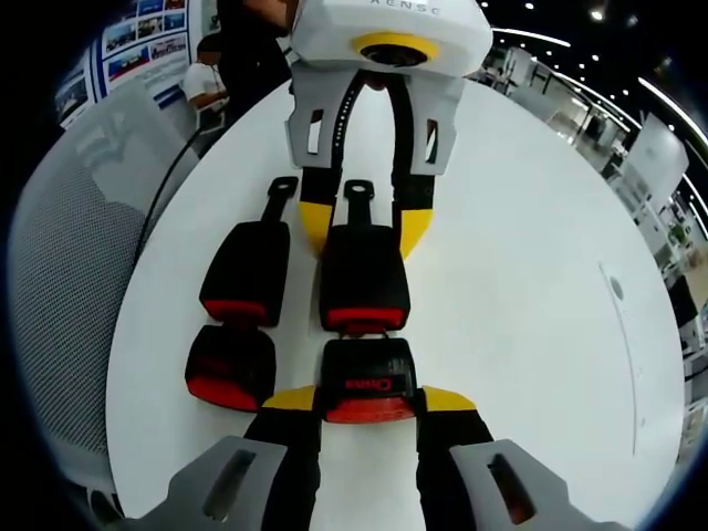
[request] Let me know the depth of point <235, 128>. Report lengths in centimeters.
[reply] 31.3 centimeters
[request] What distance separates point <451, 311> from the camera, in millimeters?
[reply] 163 millimeters
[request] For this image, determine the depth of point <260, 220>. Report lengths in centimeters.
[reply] 18.4 centimeters
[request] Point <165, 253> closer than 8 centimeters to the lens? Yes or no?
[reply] No
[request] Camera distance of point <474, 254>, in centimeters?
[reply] 19.4 centimeters
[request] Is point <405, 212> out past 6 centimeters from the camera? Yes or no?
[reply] Yes
